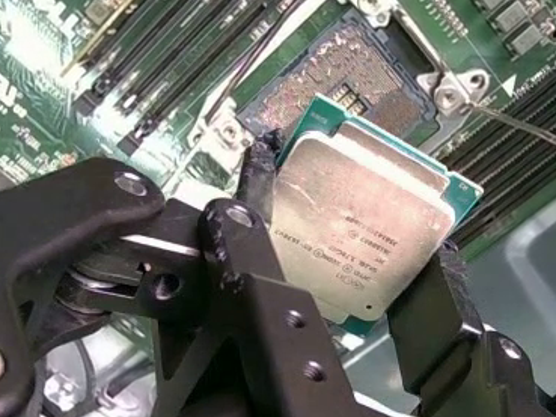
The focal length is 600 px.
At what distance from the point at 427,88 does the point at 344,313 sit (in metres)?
0.114

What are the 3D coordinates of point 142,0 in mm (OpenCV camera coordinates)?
(-47, -73, 218)

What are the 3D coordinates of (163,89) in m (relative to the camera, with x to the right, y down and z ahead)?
(-0.043, -0.044, 0.230)

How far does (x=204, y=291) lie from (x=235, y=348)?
0.026 m

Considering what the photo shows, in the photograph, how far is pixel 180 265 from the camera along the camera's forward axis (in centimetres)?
11.1

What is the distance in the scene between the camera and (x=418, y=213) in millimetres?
137

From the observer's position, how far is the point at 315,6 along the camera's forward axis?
0.218m

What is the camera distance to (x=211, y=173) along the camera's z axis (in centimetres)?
24.6

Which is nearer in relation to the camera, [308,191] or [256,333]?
[256,333]

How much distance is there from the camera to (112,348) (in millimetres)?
299

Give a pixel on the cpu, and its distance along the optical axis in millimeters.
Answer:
(366, 223), 138 millimeters

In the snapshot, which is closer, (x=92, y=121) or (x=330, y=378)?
(x=330, y=378)

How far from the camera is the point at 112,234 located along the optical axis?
0.101m

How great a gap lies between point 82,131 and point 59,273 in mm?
157

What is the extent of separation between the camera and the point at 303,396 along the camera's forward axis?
73 millimetres

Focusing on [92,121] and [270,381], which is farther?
[92,121]

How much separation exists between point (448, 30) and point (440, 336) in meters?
0.138

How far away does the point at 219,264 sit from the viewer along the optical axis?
0.103 m
